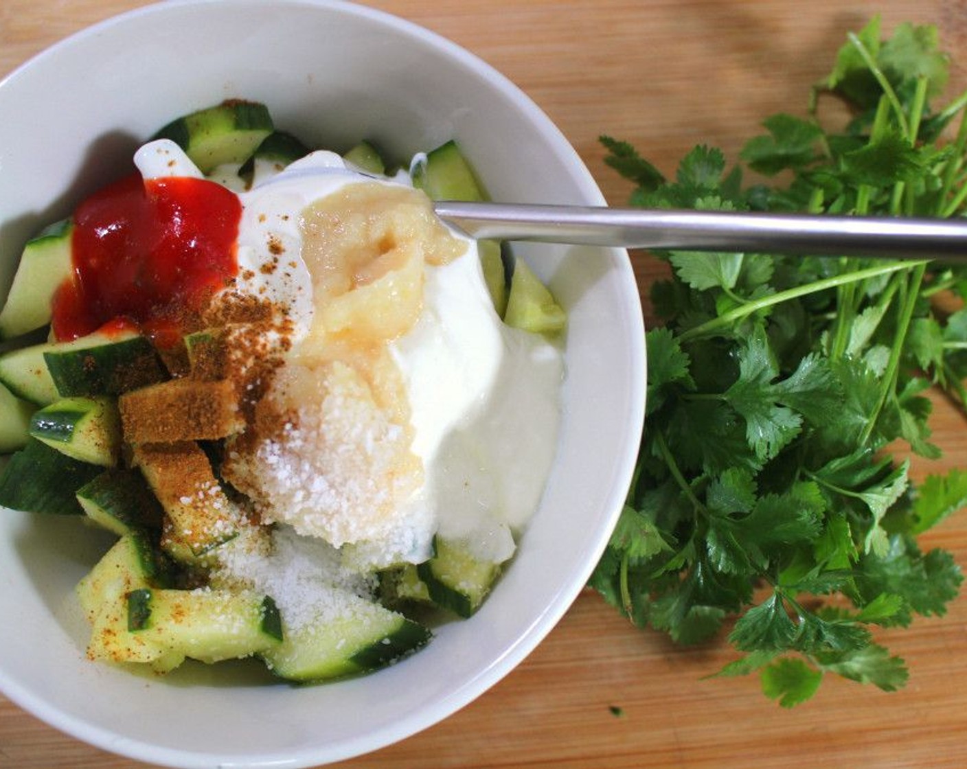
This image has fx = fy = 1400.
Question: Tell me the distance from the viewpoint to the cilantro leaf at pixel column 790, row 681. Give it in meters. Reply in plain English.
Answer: About 0.348m from the camera.

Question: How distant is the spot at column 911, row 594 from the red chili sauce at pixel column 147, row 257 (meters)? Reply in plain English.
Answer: Best guess: 0.204m.

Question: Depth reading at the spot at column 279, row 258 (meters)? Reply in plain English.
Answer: The spot at column 279, row 258 sits about 0.312m away.

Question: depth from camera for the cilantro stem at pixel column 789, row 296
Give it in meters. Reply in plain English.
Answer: Maybe 0.342m.

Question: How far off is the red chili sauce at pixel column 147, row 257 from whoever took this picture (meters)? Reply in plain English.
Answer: Looks like 0.311m.

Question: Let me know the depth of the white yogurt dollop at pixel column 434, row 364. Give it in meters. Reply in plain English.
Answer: The depth is 0.310m.

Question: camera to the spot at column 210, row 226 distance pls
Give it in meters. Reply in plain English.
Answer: It's 0.312m away.

